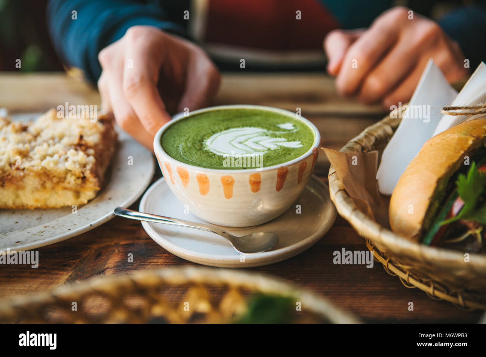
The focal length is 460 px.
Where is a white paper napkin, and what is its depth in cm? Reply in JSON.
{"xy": [415, 126], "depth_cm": 39.4}
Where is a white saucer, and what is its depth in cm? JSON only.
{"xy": [221, 248], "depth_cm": 32.1}
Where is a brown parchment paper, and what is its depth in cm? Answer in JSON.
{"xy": [361, 182], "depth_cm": 34.9}
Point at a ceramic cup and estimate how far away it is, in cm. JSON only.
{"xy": [238, 183], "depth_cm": 31.1}
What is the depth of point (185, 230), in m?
0.344
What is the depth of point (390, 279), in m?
0.304
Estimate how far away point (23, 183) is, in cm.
38.4
